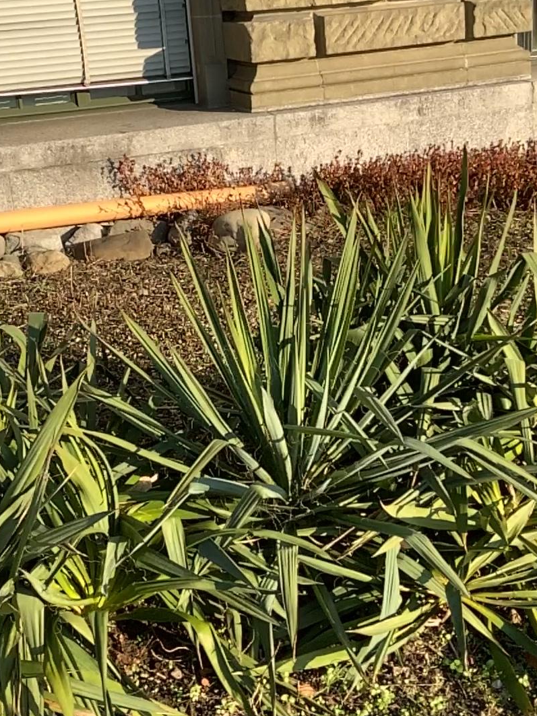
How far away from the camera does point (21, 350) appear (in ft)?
6.97

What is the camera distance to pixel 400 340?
2583mm

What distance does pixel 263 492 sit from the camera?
229 cm

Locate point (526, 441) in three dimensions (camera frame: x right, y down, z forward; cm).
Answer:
(59, 19, 246)

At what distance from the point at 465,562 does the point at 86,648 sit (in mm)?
833

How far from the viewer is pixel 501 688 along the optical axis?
86.5 inches

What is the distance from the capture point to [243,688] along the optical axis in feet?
7.20

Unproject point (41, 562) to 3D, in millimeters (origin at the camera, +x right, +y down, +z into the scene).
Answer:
(-452, 407, 2162)

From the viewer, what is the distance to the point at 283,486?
95.1 inches

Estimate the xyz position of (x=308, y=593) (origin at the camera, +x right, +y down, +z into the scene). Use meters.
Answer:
(0.09, 0.53, 2.44)

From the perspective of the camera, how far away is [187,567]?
2.23 metres

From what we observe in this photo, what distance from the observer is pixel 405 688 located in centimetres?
219

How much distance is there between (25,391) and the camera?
6.91 ft
